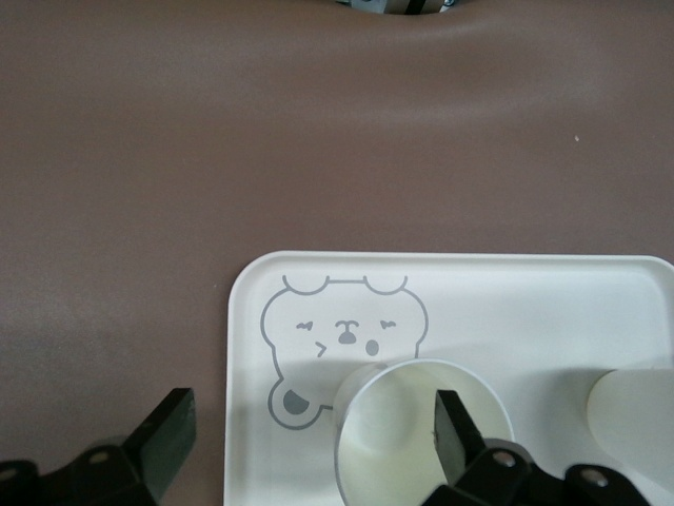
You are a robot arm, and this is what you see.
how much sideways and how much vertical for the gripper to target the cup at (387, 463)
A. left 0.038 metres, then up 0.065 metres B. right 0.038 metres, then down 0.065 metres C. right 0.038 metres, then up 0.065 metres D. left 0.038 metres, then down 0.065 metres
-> B.
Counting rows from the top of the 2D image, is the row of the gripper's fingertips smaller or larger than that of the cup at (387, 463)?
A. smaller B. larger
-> A.
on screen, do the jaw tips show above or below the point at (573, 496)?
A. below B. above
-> B.
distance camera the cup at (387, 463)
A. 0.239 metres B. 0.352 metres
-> A.
